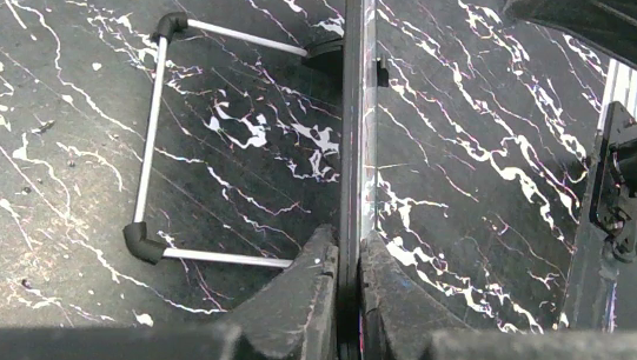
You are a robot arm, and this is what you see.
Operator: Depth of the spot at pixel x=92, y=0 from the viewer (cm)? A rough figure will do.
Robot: 31 centimetres.
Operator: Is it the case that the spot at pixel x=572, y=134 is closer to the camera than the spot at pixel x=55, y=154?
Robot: No.
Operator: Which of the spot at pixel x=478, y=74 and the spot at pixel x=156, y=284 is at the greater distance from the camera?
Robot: The spot at pixel x=478, y=74.
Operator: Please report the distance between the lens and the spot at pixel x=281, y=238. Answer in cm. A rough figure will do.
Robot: 33 centimetres.
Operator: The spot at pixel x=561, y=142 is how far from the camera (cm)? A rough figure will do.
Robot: 53 centimetres.
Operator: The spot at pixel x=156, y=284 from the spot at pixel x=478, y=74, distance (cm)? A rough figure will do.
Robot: 36 centimetres.
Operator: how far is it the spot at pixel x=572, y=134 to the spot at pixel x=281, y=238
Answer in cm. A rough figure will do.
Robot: 39 centimetres.
